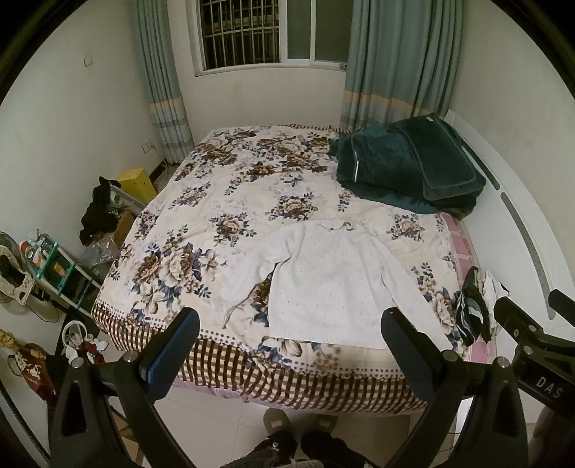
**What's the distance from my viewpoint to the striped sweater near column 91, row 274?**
I can't see the striped sweater here.

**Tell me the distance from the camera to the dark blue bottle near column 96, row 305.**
I can't spot any dark blue bottle.

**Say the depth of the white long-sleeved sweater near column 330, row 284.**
The depth is 0.764 metres.

